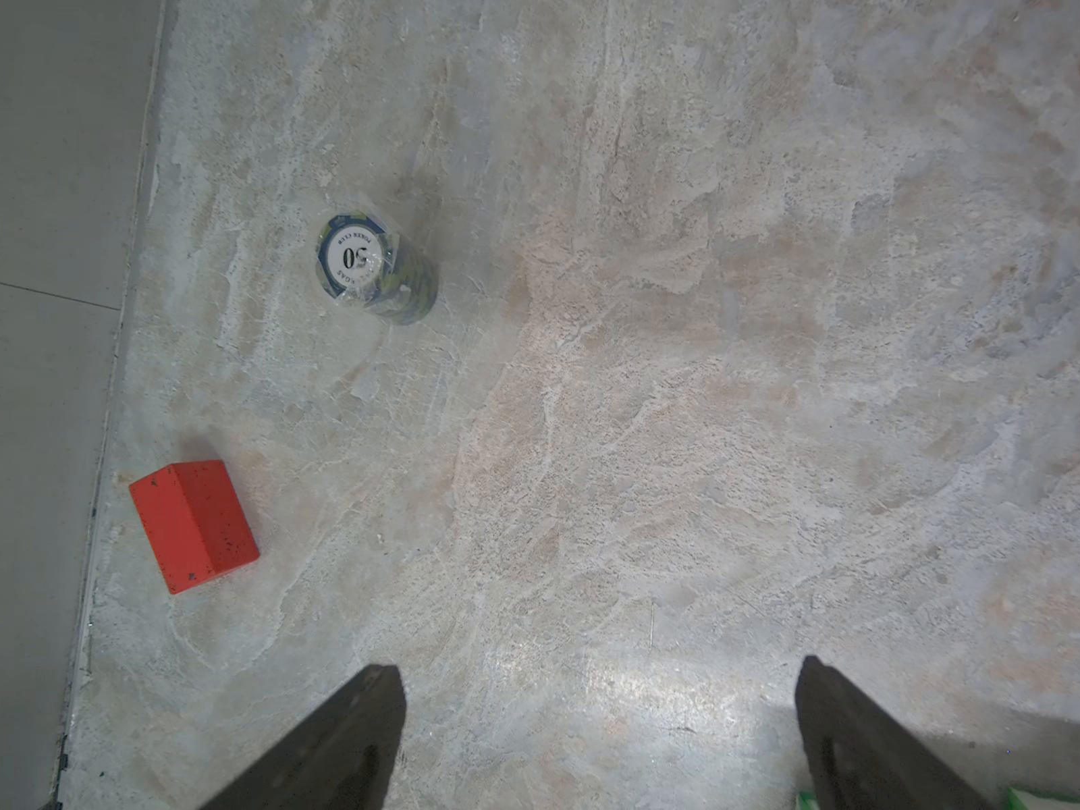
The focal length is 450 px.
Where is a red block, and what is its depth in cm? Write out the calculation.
Position in the image: (184, 499)
Endpoints: (171, 464), (216, 576)
Apparent size = sqrt((216 - 171)^2 + (576 - 464)^2) = 121 px
Actual size: about 5.7 cm
Depth = focal length * actual size / apparent size = 450 * 5.7 / 121 = 21.2 cm
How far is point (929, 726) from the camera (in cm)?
22.9
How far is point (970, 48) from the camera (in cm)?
22.1
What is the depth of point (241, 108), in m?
0.251
